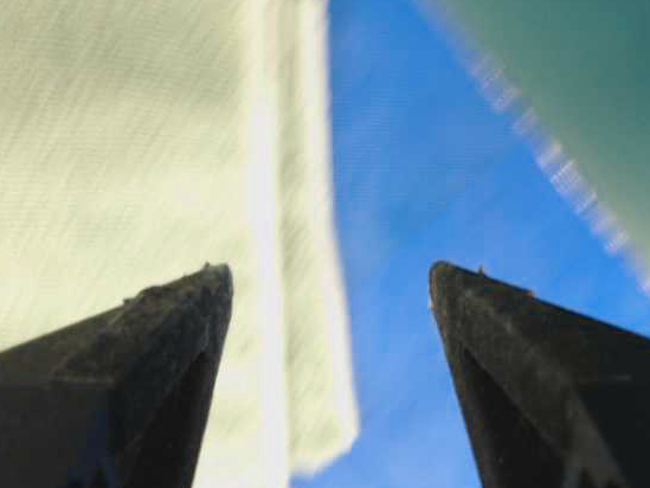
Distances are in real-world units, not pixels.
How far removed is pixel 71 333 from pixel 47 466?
3.2cm

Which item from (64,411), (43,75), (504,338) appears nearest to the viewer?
(64,411)

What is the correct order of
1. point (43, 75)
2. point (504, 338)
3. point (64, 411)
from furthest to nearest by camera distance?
point (43, 75) > point (504, 338) > point (64, 411)

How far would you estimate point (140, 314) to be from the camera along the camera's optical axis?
116mm

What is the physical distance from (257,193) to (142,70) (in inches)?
2.21

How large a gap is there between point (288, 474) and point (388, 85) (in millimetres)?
150

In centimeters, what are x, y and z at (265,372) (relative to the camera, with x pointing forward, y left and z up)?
(28.2, 2.2, -4.7)

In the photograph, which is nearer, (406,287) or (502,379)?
(502,379)

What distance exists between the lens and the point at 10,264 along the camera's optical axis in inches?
9.77

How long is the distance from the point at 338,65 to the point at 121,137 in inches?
3.14

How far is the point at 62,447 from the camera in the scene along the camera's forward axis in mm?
80

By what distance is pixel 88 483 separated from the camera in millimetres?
87

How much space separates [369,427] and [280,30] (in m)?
0.153

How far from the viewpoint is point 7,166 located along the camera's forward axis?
24.4cm

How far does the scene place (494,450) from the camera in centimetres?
12.7

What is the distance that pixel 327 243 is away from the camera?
282 mm

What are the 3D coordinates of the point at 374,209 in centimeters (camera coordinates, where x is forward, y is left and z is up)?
(28.7, -1.9, 1.3)

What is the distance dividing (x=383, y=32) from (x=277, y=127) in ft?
0.171

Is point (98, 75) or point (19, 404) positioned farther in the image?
point (98, 75)

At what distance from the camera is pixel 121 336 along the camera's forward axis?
0.347ft

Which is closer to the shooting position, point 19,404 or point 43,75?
point 19,404

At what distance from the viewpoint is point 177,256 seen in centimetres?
26.5

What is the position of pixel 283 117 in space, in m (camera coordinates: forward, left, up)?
(0.269, 0.014, 0.044)
